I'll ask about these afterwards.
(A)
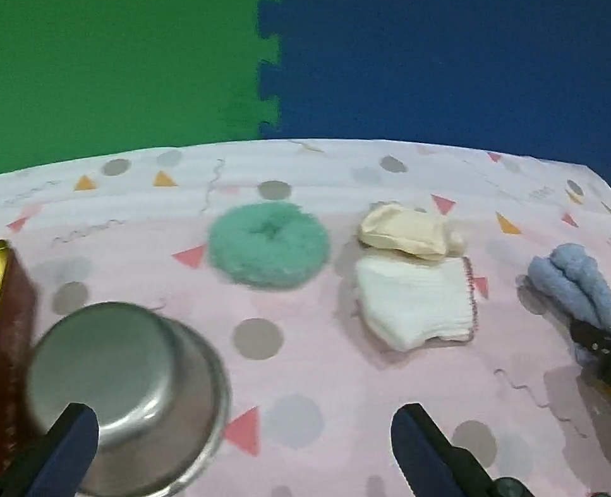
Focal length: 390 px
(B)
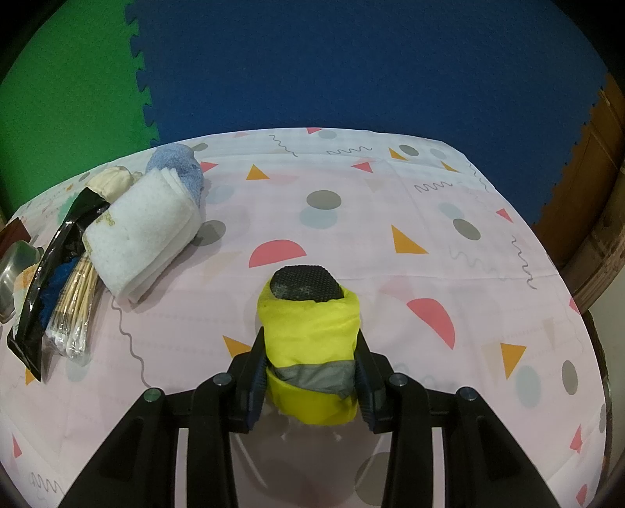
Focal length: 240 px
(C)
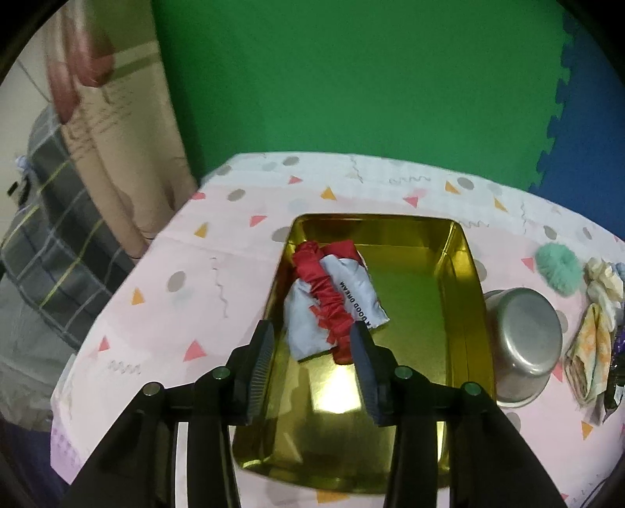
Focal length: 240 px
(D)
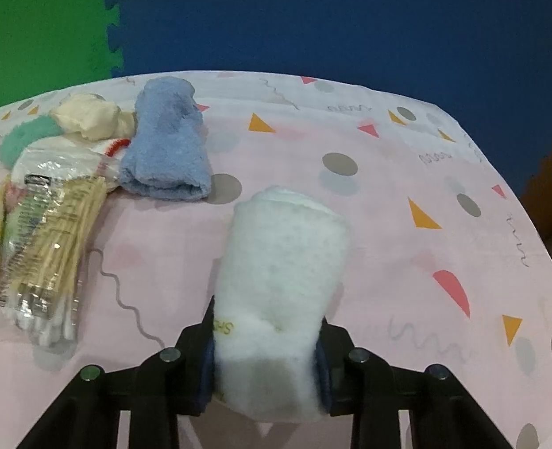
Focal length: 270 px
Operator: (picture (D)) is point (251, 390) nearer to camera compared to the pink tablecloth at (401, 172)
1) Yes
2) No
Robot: 1) Yes
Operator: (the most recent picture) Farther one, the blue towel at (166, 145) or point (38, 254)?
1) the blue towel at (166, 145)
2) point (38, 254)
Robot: 1) the blue towel at (166, 145)
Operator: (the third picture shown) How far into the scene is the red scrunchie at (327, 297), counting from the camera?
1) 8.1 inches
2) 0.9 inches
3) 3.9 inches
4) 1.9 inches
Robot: 1) 8.1 inches
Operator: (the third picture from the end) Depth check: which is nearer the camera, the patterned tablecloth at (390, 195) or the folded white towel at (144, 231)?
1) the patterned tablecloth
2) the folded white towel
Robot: 2) the folded white towel
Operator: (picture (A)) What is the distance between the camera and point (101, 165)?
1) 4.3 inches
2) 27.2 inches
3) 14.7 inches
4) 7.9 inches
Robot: 3) 14.7 inches
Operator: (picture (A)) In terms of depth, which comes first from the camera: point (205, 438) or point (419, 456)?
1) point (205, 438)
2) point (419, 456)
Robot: 2) point (419, 456)
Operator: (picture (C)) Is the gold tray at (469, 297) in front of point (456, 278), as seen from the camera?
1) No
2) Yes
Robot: 2) Yes
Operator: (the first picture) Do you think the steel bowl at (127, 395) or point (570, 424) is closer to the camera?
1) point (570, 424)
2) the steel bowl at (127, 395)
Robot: 2) the steel bowl at (127, 395)
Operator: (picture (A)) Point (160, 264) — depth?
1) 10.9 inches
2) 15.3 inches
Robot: 1) 10.9 inches
